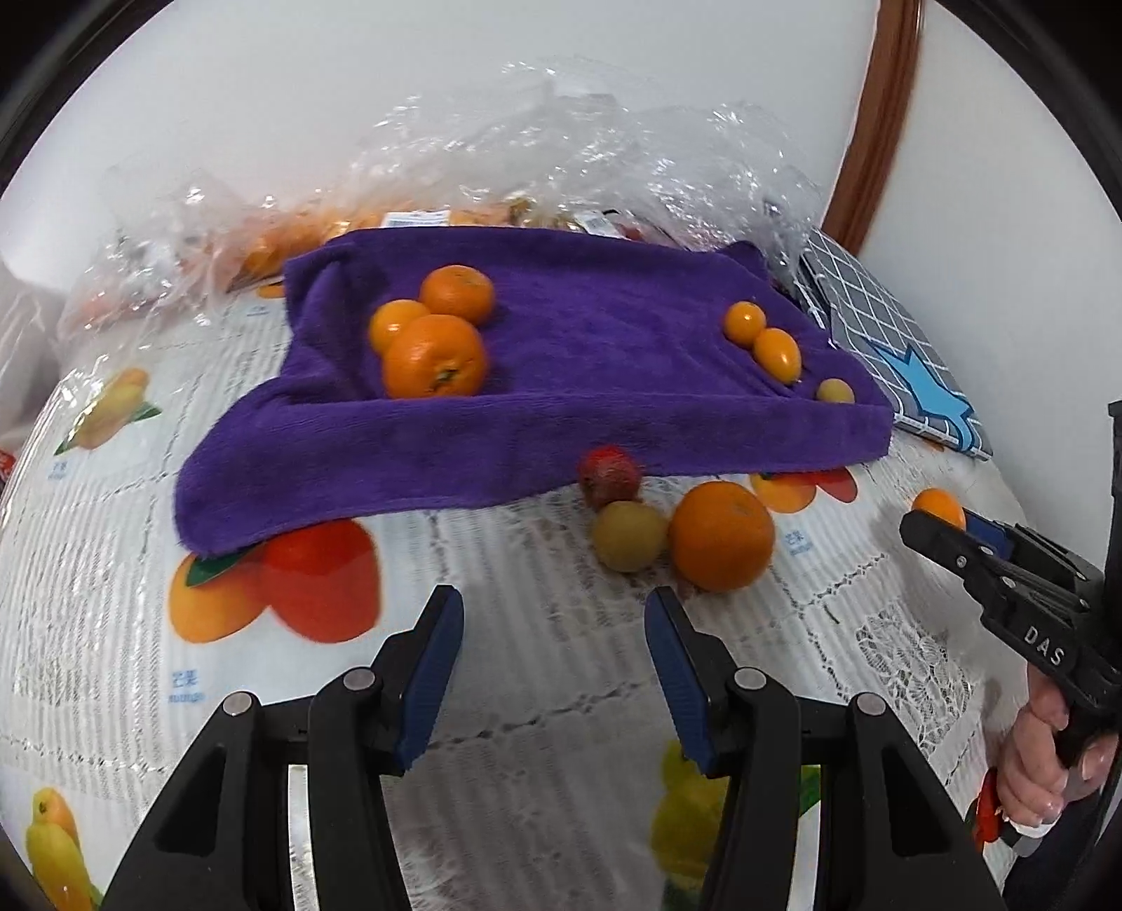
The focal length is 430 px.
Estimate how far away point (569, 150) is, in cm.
31.9
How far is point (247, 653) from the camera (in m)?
0.101
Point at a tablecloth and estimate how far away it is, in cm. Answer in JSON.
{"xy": [534, 687], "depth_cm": 11.6}
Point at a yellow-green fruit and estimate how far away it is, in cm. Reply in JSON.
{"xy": [630, 537], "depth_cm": 13.8}
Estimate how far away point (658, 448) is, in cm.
16.7
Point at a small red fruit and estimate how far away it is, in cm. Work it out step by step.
Position in the image: (609, 478)
Edge pixels: (579, 484), (640, 467)
Apparent size = sqrt((640 - 579)^2 + (484 - 467)^2) = 63 px
Actual size: about 2.3 cm
Depth = focal length * actual size / apparent size = 430 * 2.3 / 63 = 15.7 cm
